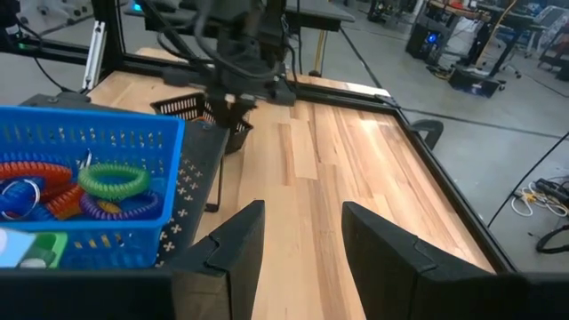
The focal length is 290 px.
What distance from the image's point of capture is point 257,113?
2.177ft

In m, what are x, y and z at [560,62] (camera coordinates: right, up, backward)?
(4.894, 1.743, -5.029)

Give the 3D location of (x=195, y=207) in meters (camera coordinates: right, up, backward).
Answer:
(-0.070, -0.037, -0.234)

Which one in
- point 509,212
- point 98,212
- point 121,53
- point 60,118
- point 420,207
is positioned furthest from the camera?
point 509,212

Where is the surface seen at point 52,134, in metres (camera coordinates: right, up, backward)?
(-0.173, 0.021, -0.216)

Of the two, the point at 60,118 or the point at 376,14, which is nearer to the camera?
the point at 60,118

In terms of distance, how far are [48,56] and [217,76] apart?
59.6 centimetres

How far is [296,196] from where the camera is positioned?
471mm

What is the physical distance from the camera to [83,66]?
706 millimetres

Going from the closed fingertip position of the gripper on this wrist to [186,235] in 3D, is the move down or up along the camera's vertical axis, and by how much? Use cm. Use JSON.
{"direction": "down", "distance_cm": 3.4}

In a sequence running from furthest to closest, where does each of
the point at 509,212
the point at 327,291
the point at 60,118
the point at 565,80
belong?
the point at 565,80, the point at 509,212, the point at 327,291, the point at 60,118

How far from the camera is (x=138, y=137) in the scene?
235 millimetres

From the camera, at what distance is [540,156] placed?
9.120ft

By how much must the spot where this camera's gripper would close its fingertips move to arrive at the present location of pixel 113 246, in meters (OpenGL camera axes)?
(-0.105, -0.029, -0.052)

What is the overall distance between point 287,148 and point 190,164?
0.32 meters

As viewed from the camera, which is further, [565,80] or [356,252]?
[565,80]

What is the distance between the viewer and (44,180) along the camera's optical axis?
0.640 feet

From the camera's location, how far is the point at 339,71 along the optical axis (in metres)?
3.58

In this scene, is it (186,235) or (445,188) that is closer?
(186,235)

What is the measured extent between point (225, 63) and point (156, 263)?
0.24 metres

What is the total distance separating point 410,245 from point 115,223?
143 mm

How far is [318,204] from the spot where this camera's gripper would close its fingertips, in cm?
36.4

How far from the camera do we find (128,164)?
0.24 metres

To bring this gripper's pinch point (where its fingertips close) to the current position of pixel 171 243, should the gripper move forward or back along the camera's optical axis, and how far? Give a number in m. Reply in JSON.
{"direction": "forward", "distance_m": 0.091}

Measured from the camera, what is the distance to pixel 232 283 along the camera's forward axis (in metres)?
0.06

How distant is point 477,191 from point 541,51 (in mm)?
4989

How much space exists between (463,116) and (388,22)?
130.63 inches
